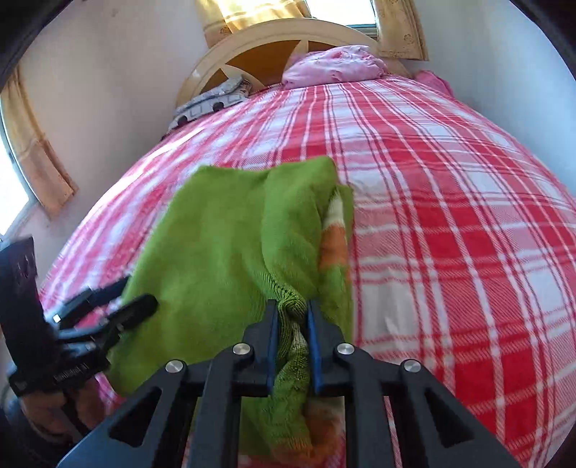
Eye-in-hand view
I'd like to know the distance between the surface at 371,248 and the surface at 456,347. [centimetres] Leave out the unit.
11.1
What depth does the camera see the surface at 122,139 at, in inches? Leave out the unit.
56.2
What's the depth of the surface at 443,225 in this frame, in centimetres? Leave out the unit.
17.8
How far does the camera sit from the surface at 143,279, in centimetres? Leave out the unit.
16.6
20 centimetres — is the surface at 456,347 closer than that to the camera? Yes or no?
Yes.
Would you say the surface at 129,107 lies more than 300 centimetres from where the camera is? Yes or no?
No.
